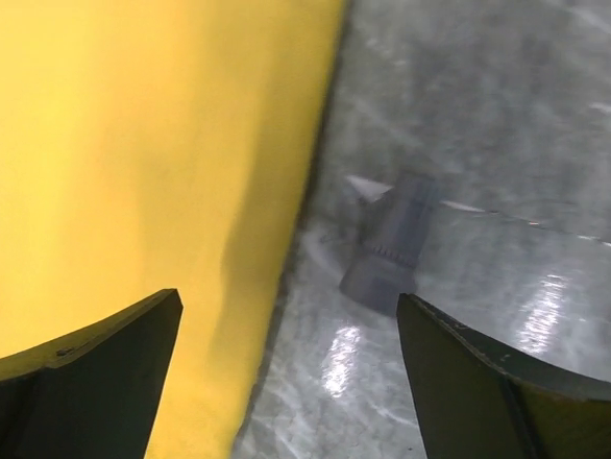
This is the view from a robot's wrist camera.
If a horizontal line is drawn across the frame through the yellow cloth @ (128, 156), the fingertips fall below it.
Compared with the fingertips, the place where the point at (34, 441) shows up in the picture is lower.
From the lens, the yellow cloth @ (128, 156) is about 0.187 meters away.
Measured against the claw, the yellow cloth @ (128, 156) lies left.
